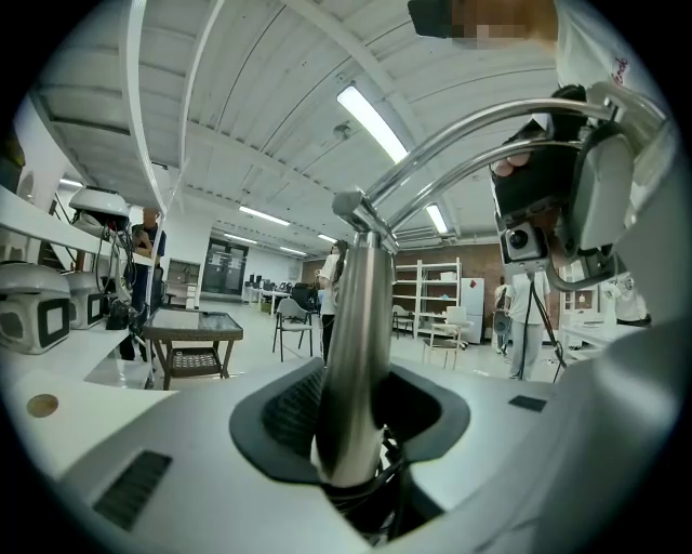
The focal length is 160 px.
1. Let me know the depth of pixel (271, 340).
Approx. 8.3 feet
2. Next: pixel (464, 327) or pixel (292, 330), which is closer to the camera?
Pixel (292, 330)
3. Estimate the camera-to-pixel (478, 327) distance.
Approx. 9.4 feet
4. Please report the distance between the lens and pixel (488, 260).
Approx. 10.9 feet
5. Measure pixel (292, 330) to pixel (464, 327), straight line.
Approx. 11.2 feet
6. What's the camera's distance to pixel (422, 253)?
Approx. 14.8 feet
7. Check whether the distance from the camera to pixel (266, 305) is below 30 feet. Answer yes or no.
Yes
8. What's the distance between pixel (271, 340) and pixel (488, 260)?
Approx. 16.9 feet
